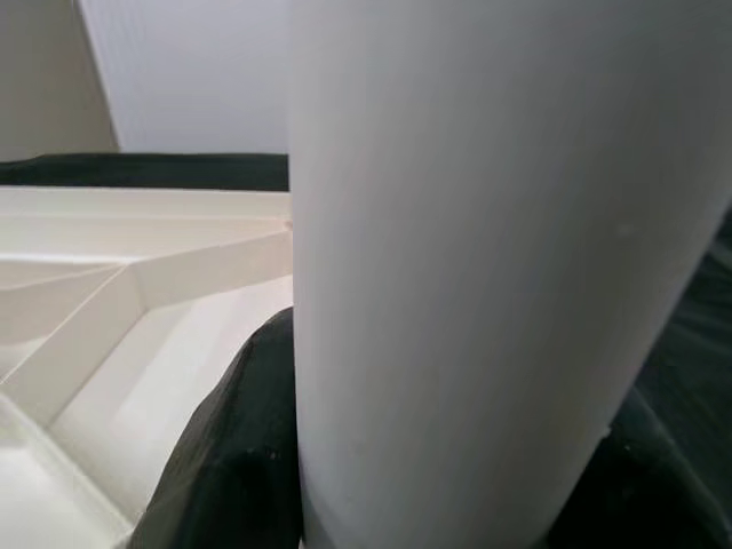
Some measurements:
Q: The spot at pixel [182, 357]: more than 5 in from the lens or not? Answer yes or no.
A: yes
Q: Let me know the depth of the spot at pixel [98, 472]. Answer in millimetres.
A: 163 mm
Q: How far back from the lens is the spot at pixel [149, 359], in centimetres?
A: 22.1 cm
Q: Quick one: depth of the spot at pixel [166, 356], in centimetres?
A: 22.3 cm
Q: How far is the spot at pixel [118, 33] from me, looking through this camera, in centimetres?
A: 50.3 cm
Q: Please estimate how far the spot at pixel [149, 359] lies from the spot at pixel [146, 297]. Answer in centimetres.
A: 4.4 cm
